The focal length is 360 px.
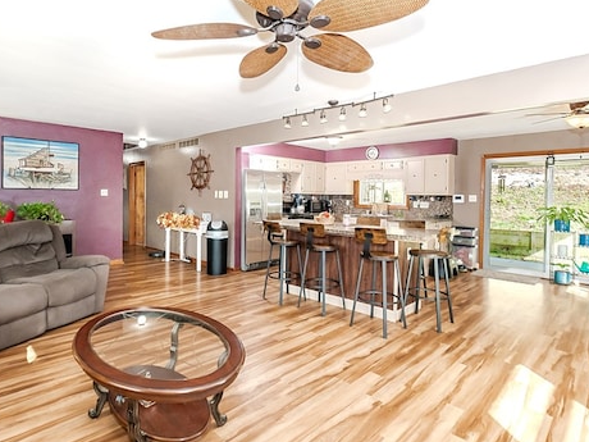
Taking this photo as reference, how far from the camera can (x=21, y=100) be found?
4.10 m

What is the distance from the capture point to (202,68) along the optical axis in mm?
3138

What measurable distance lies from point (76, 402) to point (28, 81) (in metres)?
3.10

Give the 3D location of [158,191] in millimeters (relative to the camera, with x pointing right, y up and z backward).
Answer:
(-3087, 670, -7815)

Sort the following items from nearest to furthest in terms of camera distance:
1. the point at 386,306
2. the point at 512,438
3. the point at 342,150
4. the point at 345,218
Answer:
1. the point at 512,438
2. the point at 386,306
3. the point at 345,218
4. the point at 342,150

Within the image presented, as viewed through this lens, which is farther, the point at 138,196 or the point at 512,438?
the point at 138,196

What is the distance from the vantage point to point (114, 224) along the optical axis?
21.1 feet

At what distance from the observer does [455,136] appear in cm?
649

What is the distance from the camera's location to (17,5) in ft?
6.57

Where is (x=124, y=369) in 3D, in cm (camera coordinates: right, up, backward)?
(-97, -84, -200)

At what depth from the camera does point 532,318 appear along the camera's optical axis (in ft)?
13.9

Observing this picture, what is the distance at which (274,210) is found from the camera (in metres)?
6.73

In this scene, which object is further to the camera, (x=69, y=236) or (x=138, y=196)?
(x=138, y=196)

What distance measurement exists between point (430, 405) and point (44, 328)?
10.7 feet

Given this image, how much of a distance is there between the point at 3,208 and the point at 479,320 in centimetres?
576

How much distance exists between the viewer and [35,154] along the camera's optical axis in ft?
17.7

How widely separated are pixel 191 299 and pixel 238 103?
253cm

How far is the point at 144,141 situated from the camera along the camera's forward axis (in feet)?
22.2

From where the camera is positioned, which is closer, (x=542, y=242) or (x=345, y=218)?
(x=345, y=218)

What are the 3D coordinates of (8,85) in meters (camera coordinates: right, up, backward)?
(-3.02, 1.43, -3.50)

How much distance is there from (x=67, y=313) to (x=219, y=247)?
2.73 metres

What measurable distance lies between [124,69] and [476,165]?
6.02 metres

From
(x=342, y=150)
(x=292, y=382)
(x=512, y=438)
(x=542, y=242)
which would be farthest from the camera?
(x=342, y=150)
